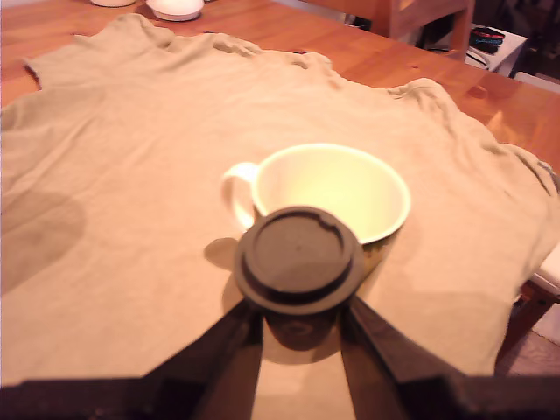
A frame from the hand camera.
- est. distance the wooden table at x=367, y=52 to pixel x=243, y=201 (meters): 0.383
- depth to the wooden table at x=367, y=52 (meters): 0.549
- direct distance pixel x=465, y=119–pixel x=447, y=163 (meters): 0.070
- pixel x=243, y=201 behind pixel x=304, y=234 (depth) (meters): 0.157
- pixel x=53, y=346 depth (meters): 0.209
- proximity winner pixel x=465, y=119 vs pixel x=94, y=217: pixel x=94, y=217
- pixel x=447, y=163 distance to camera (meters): 0.358
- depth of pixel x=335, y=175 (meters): 0.238
